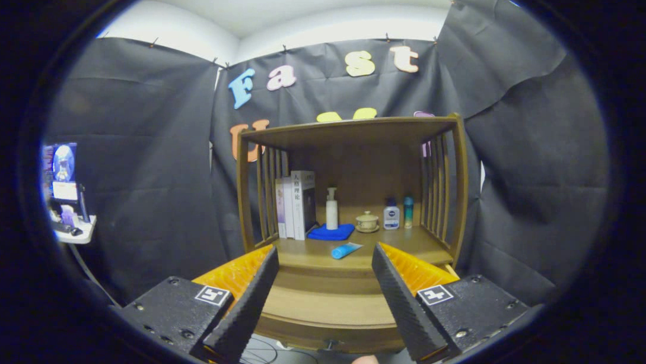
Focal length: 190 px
How far is the blue cloth seen at (330, 232) from me, looking through this camera? In cm, please. Tell me briefly. Answer: It's roughly 65 centimeters from the lens.
How far is the small lidded cup seen at (368, 221) from me, looking through this camera? In cm, please. Tell me briefly. Answer: It's roughly 65 centimeters from the lens.
How far is the surface at (230, 46) from me, looking through this camera? In cm, please. Tell me briefly. Answer: It's roughly 167 centimeters from the lens.
